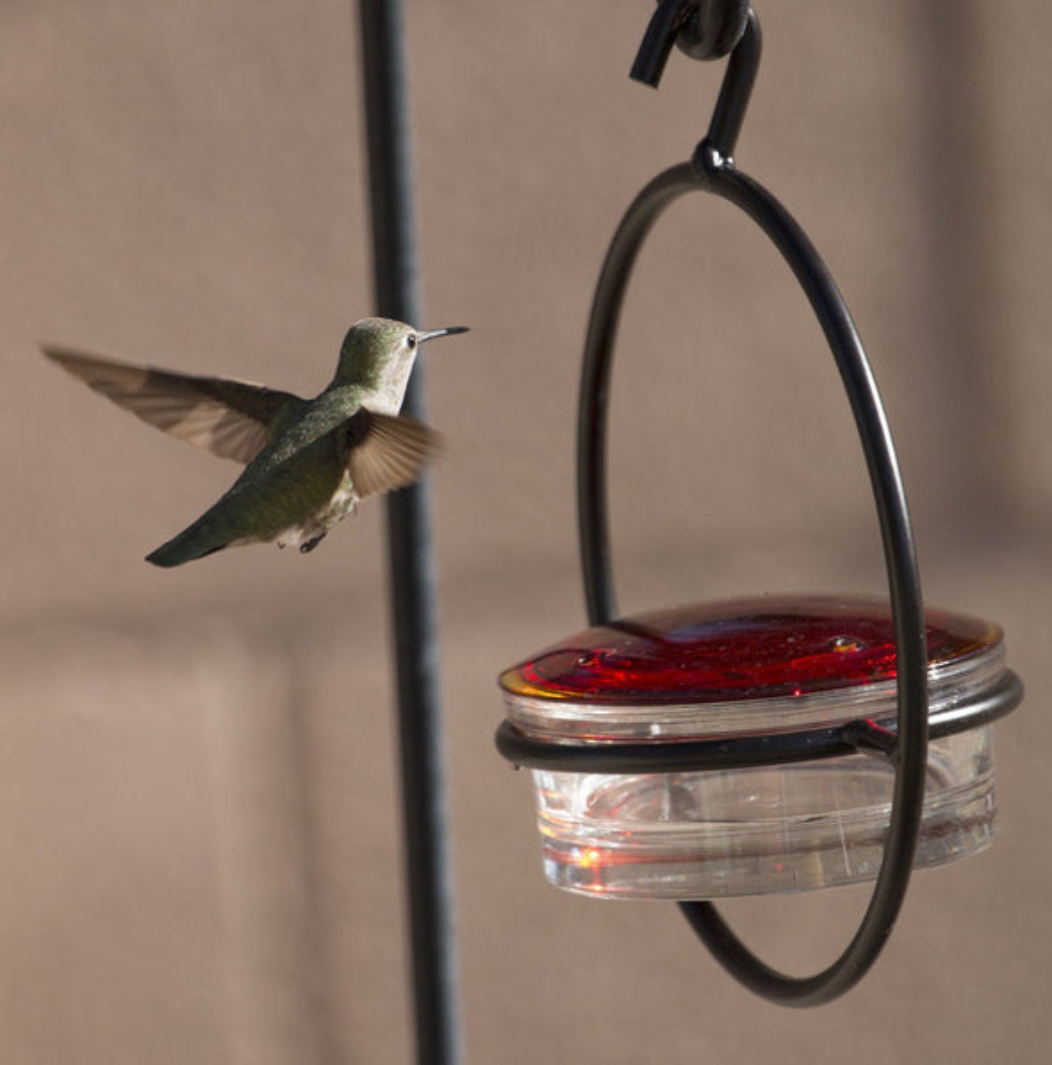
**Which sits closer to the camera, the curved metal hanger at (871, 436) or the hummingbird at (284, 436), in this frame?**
curved metal hanger

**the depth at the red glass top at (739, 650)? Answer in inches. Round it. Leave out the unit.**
18

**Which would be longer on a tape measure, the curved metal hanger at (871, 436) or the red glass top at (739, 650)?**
curved metal hanger

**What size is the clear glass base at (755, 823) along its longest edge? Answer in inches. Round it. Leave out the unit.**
4

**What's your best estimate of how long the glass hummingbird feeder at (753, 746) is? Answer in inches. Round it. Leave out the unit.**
4

